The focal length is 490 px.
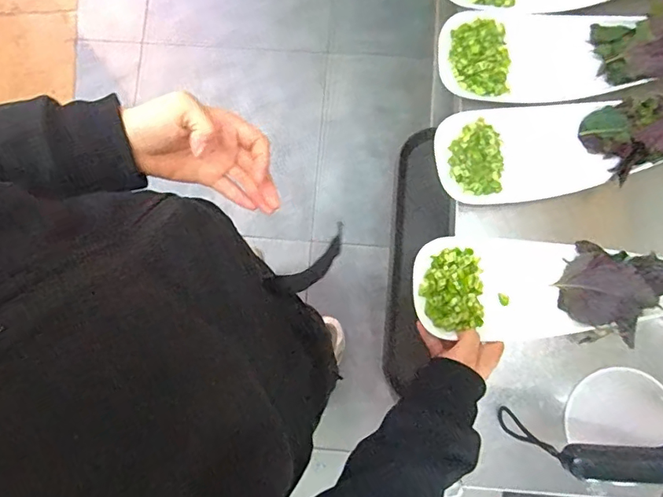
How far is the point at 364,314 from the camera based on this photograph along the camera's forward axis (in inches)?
54.74

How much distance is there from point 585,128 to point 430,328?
13.34 inches

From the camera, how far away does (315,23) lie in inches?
61.09

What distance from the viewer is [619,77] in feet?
2.09

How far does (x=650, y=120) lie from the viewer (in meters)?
0.59

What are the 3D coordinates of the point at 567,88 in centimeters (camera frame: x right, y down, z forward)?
(31.7, -21.5, 65.4)

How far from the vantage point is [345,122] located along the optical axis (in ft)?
4.92

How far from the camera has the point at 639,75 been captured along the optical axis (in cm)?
62.6

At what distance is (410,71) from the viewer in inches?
58.58

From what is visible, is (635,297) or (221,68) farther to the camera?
(221,68)

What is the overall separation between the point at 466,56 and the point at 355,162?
2.710 feet

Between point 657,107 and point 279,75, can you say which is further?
point 279,75

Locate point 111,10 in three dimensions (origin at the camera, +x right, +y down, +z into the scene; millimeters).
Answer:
(-716, -773, 1584)

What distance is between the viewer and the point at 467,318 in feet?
1.90

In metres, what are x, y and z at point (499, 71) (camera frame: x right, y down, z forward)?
(0.225, -0.238, 0.654)

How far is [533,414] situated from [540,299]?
147 mm

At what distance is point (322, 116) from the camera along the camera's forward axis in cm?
151.8

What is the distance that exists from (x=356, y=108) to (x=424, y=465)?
1226 millimetres

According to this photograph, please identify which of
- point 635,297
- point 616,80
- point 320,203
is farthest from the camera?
point 320,203

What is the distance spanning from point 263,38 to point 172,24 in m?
0.30

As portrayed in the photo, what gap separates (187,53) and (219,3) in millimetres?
191

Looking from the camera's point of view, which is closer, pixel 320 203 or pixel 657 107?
pixel 657 107

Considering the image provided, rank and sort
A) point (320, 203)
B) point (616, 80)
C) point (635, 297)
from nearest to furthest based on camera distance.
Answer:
point (635, 297), point (616, 80), point (320, 203)
